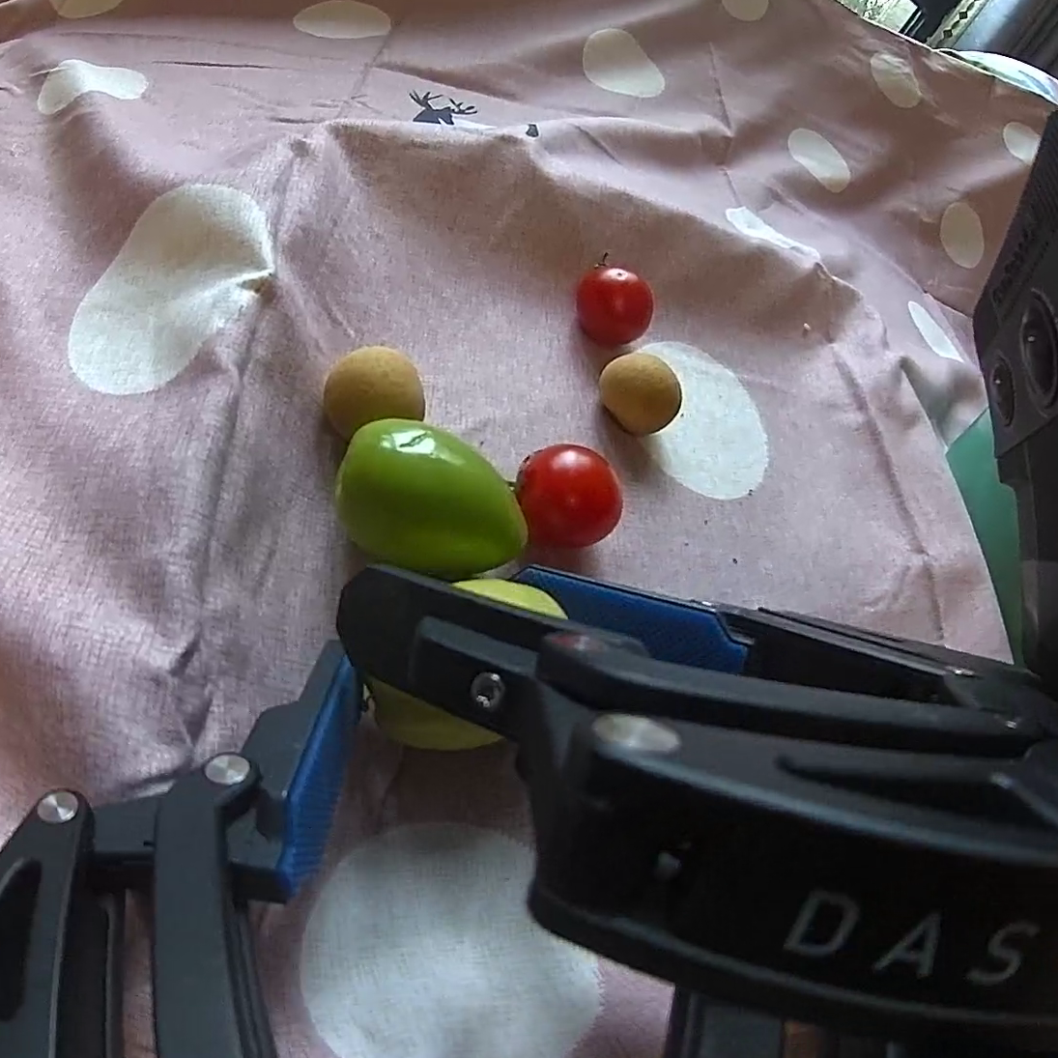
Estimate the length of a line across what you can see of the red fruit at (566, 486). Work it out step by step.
True span ≈ 2.7 cm
Edges: (554, 446), (585, 545)
Apparent span = √((585 − 554)² + (545 − 446)²) = 104 px
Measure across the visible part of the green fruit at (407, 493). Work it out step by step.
True span ≈ 4.4 cm
Edges: (338, 473), (526, 529)
Apparent span = √((526 − 338)² + (529 − 473)²) = 196 px
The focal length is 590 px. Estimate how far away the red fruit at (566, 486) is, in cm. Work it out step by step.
Depth = focal length × true span ÷ apparent span = 590 × 2.7 ÷ 104 = 15.3 cm
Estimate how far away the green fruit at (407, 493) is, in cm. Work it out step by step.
Depth = focal length × true span ÷ apparent span = 590 × 4.4 ÷ 196 = 13.2 cm
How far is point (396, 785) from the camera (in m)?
0.118
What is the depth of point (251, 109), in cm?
21.7
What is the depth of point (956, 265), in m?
0.401
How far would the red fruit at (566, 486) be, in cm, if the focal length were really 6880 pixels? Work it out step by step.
Depth = focal length × true span ÷ apparent span = 6880 × 2.7 ÷ 104 = 178.6 cm
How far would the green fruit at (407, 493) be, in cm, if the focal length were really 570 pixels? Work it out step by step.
Depth = focal length × true span ÷ apparent span = 570 × 4.4 ÷ 196 = 12.8 cm
